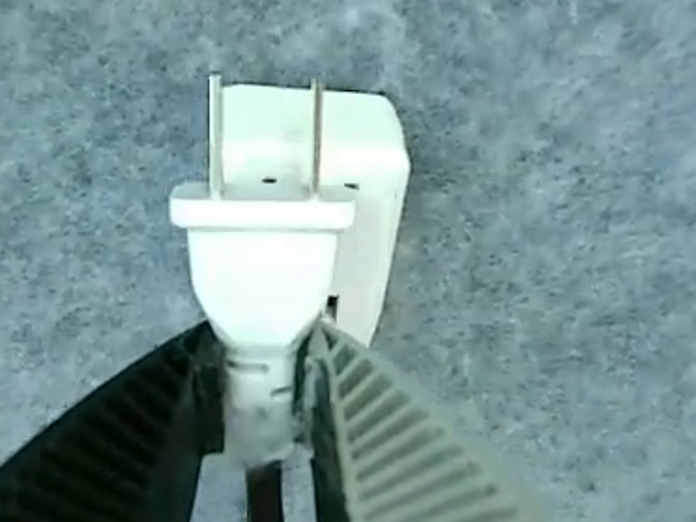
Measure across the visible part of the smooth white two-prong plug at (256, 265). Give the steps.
Actual span ≈ 2.2 cm
Edges: (193, 280), (337, 246)
Span in pixels = √((337 − 193)² + (280 − 246)²) = 148 px
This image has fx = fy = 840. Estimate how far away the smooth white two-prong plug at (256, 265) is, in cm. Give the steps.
Distance = focal length × actual span ÷ span in pixels = 840 × 2.2 ÷ 148 = 12.5 cm
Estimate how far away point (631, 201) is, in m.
0.15
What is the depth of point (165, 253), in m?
0.16
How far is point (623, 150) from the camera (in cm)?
14.4
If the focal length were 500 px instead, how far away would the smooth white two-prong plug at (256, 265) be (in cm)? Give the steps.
Distance = focal length × actual span ÷ span in pixels = 500 × 2.2 ÷ 148 = 7.4 cm
